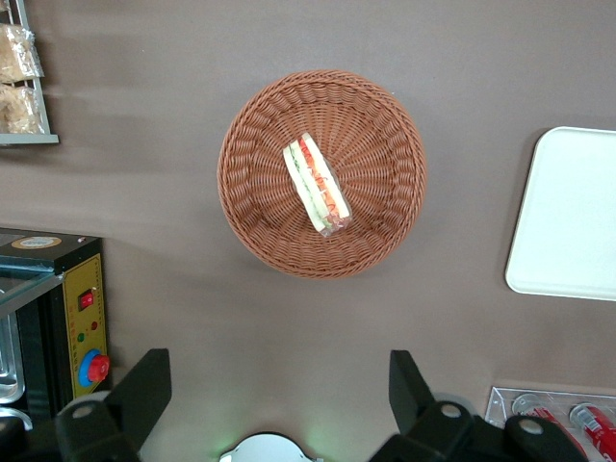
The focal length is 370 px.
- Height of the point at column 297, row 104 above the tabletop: 0.7 inches.
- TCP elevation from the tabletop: 17.3 inches.
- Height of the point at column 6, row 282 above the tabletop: 5.0 inches.
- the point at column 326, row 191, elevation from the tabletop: 4.2 inches.
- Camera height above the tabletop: 22.9 inches.
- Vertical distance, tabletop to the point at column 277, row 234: 0.6 inches.
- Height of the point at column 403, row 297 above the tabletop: 0.0 inches.
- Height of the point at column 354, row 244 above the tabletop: 0.9 inches.
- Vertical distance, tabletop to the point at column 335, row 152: 0.9 inches.
